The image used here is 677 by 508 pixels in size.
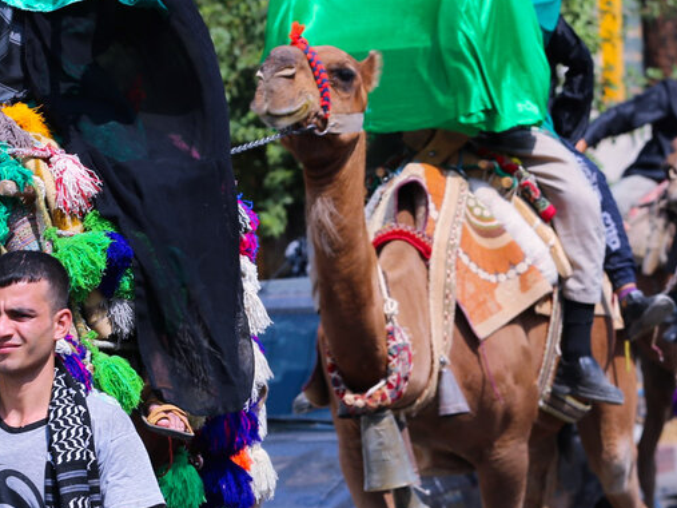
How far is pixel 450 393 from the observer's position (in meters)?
15.0

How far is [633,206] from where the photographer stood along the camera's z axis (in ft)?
71.7

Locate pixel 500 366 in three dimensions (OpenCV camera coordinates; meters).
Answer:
(0.65, 0.46, 15.45)

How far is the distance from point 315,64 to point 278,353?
696 centimetres

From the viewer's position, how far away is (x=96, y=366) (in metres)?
11.0

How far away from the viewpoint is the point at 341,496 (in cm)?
1745

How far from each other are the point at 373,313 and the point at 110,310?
297 centimetres

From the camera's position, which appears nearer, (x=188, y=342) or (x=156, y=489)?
(x=156, y=489)

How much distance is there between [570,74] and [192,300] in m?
7.04

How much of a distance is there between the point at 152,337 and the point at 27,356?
2.10 metres

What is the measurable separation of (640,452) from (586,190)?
6601 millimetres

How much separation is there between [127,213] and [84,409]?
1.92 m

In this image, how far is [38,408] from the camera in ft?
31.2

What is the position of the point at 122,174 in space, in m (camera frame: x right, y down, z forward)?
(-0.65, -0.24, 11.49)

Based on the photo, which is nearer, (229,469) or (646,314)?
(229,469)

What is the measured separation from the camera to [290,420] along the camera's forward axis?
19.7 m

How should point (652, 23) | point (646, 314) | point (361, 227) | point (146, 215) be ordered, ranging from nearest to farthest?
point (146, 215), point (361, 227), point (646, 314), point (652, 23)

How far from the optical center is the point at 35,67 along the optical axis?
456 inches

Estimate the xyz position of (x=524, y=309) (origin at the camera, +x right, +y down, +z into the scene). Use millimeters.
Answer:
(756, 225, 15583)

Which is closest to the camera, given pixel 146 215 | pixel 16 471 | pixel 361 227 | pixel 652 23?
pixel 16 471

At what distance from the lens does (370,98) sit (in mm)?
16046

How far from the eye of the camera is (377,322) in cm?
1420

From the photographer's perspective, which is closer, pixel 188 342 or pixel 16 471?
pixel 16 471
